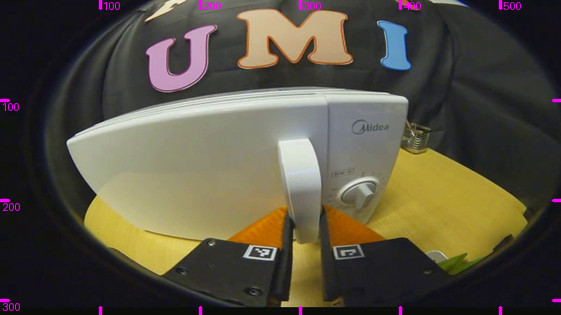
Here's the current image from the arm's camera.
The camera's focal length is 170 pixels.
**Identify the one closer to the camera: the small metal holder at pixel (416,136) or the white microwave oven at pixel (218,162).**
The white microwave oven.

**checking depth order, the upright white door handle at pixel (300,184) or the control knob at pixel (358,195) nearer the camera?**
The upright white door handle.

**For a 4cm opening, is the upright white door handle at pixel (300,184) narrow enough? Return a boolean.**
True

